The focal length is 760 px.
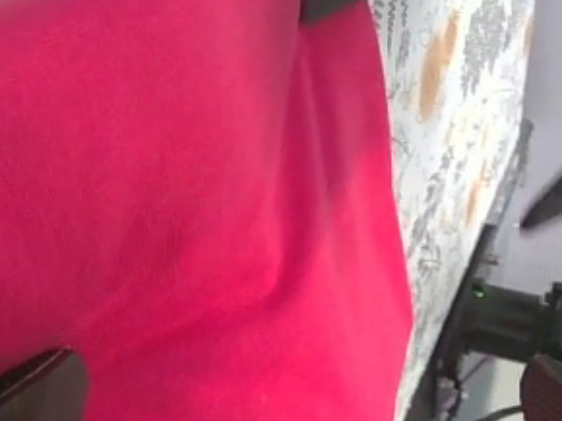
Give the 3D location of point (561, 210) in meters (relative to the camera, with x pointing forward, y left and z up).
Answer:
(0.188, -0.070, 0.000)

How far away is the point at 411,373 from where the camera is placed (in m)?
0.512

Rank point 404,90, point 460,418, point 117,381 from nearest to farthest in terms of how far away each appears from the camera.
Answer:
1. point 117,381
2. point 404,90
3. point 460,418

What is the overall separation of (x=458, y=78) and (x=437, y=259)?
0.124 metres

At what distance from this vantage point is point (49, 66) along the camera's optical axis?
121 millimetres

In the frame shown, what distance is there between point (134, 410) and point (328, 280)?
0.080 m

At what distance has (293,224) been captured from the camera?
204 millimetres

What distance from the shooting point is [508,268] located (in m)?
0.981

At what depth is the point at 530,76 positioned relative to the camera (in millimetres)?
819

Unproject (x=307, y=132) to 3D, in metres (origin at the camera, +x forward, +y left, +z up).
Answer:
(0.212, -0.007, 0.021)

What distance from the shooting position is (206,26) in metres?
0.151

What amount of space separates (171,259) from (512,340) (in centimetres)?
53.3

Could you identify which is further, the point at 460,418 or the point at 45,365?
the point at 460,418

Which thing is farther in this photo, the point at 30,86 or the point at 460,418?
the point at 460,418

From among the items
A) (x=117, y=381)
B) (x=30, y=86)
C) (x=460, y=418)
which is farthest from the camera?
(x=460, y=418)

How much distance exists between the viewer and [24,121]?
0.117 meters

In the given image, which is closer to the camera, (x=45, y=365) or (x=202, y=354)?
(x=45, y=365)

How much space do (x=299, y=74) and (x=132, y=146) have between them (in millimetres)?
84

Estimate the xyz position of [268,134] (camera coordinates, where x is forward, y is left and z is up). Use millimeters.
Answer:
(180, 3, 17)

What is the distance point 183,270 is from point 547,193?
0.093m

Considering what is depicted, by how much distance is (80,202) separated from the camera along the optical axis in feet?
0.424

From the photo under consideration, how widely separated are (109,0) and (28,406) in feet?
0.224

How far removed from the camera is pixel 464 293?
2.111ft
